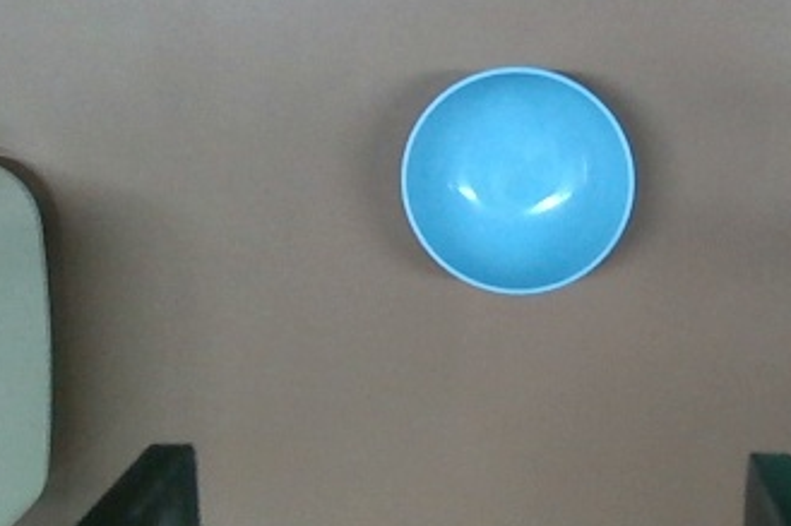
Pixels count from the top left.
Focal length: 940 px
Question: Within the frame, could more equal-width items be lined up side by side to the left of the bowl at (x=515, y=164) than to its right?
A: no
B: yes
Answer: B

Question: For someone facing the lens head-on, which arm, left or right, would have to reach across their body to touch the bowl at (x=515, y=164)?
A: left
B: right
Answer: B

